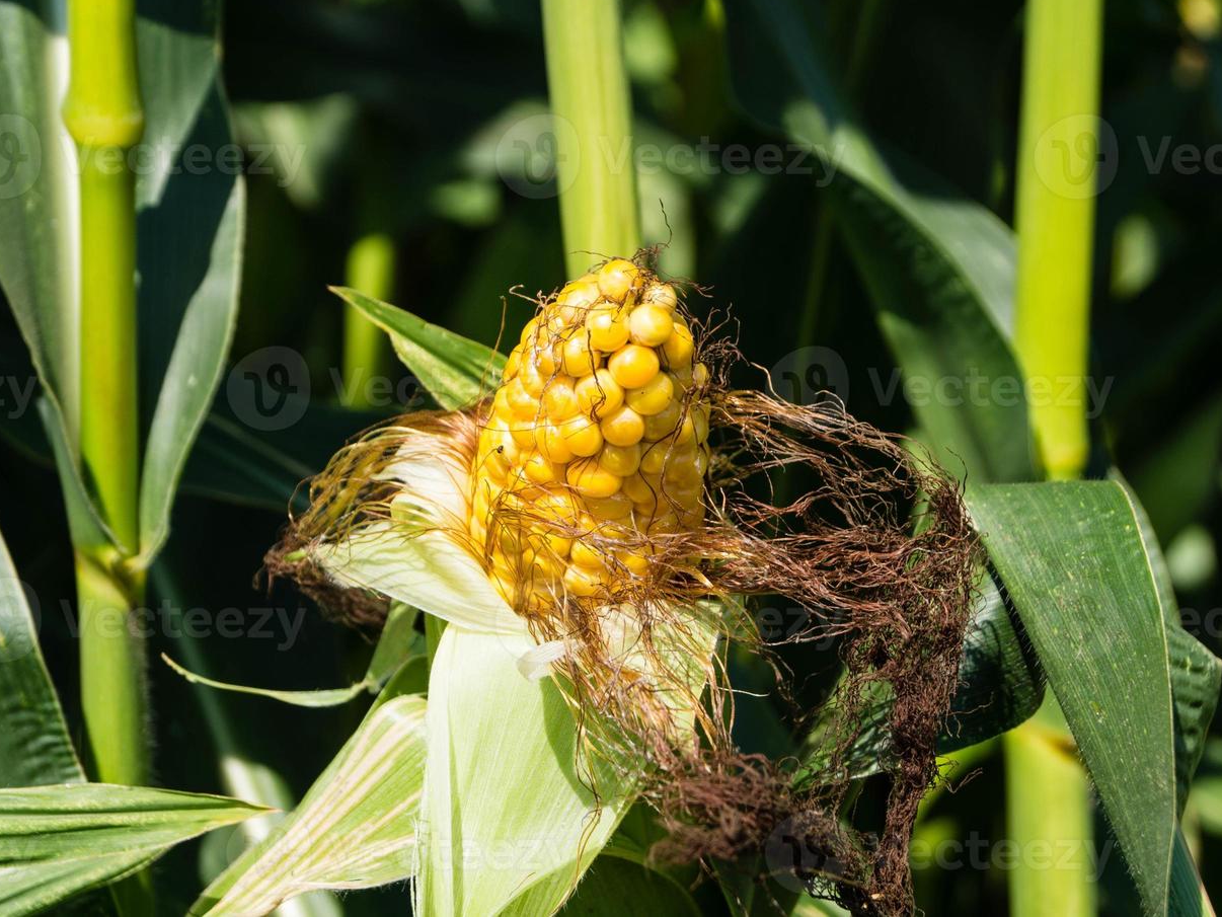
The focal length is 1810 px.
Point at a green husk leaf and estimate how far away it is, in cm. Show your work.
Position in the image: (504, 786)
Edge pixels: (482, 634), (518, 911)
Apparent size = √((518 − 482)² + (911 − 634)²) = 279 px
Physical size ≈ 5.0 cm
Distance from the camera = focal length × physical size / apparent size = 1810 × 5.0 / 279 = 32.4 cm
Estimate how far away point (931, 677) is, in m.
0.339
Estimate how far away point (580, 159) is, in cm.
38.5
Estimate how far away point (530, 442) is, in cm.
33.7
